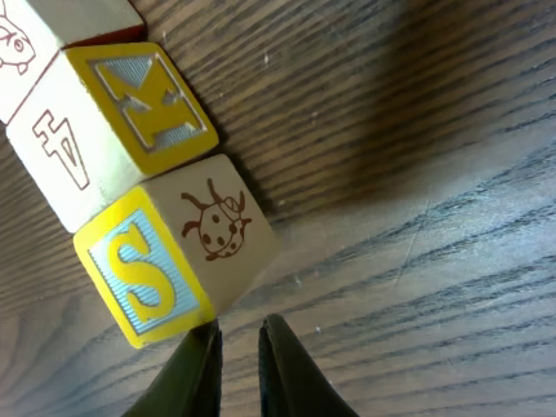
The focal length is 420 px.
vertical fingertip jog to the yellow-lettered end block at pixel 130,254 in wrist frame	up by 1.9 cm
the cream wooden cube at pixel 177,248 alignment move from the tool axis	left by 1.2 cm / up by 2.3 cm
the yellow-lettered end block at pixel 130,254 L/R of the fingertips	left
